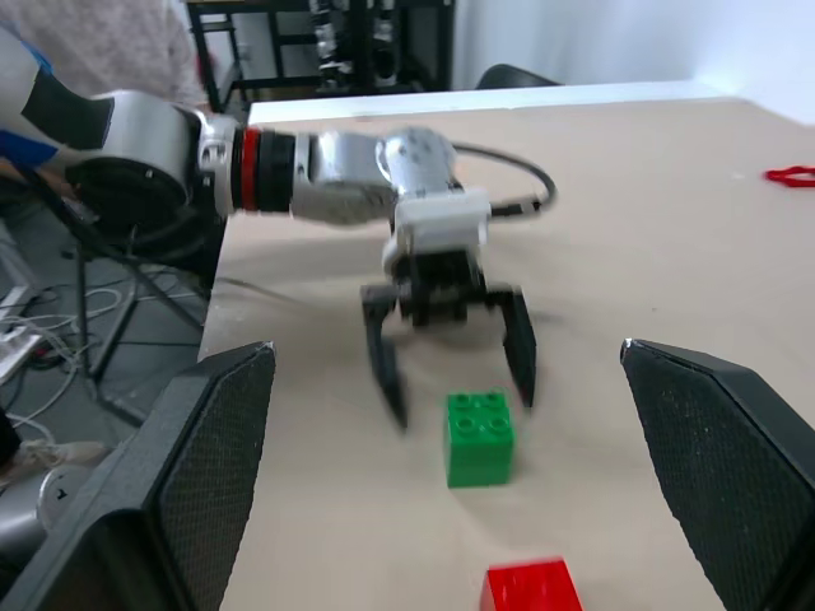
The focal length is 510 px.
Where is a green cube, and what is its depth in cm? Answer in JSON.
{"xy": [479, 438], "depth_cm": 22.6}
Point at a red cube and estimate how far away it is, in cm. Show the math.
Position in the image: (531, 588)
Endpoints: (483, 583), (573, 583)
Size in pixels = 573 - 483 = 90 px
True size ≈ 3.1 cm
Distance = focal length · true size / size in pixels = 510 · 3.1 / 90 = 17.6 cm
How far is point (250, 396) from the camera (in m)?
0.085
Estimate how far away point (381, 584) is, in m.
0.212
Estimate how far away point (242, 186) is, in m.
0.319
